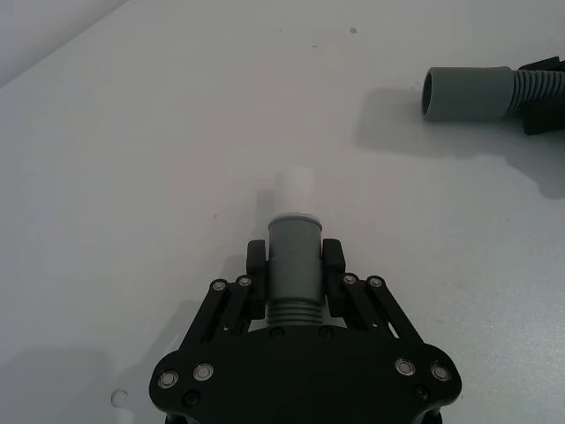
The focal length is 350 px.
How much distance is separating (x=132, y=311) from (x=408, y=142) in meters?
0.152

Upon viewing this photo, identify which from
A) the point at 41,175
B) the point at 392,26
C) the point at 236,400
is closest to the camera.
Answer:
the point at 236,400

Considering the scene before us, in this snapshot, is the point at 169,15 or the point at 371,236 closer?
the point at 371,236

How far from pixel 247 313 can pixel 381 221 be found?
7.3 centimetres

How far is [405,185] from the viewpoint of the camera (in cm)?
16.6

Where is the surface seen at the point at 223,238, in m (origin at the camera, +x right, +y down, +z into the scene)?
(-0.026, 0.011, 0.154)

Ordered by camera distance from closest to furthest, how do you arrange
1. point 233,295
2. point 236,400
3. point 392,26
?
point 236,400 < point 233,295 < point 392,26

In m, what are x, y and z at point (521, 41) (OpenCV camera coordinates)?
(0.156, -0.112, 0.224)

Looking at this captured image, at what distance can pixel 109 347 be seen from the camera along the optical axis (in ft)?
0.436

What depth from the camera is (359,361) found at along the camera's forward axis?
9.1 centimetres

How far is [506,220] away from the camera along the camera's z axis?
16.0 cm

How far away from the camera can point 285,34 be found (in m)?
0.213

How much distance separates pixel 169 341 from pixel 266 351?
0.059m

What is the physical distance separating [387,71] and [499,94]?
6.2 centimetres

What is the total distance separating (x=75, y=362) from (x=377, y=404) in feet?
0.370

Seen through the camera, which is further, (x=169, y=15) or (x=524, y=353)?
(x=169, y=15)

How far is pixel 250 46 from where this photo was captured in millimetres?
208

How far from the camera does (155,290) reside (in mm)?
143

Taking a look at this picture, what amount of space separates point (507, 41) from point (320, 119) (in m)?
0.146

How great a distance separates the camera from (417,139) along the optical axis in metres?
0.180

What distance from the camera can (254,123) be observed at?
0.595 feet

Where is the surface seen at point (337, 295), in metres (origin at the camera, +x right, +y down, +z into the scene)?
(0.020, 0.029, 0.125)
